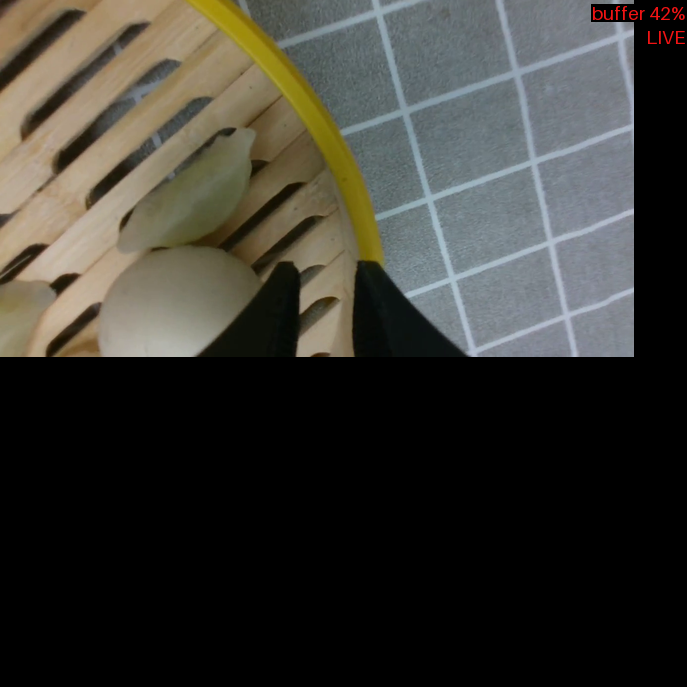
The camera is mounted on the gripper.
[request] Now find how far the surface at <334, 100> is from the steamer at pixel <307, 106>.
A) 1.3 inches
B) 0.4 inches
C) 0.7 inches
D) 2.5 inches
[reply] D) 2.5 inches
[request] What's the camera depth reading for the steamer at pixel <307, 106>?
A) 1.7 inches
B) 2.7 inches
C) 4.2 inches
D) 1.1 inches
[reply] C) 4.2 inches
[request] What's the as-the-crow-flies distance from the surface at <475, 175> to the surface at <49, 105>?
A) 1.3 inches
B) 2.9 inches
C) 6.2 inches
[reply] C) 6.2 inches
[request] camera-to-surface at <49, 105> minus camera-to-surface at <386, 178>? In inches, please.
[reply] -1.1 inches
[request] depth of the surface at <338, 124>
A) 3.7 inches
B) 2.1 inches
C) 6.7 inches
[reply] C) 6.7 inches
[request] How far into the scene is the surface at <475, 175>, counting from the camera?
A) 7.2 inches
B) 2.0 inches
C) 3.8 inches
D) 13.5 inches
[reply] A) 7.2 inches
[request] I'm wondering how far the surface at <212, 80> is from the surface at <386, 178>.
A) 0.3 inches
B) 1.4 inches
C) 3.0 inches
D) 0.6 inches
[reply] C) 3.0 inches
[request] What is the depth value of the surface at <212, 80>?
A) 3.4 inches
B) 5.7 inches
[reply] B) 5.7 inches
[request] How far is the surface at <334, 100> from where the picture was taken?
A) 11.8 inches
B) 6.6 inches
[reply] B) 6.6 inches
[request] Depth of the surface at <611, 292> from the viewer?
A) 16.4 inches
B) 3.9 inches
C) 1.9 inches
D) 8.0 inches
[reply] D) 8.0 inches
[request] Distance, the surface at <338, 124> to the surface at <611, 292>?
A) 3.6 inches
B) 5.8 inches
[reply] B) 5.8 inches
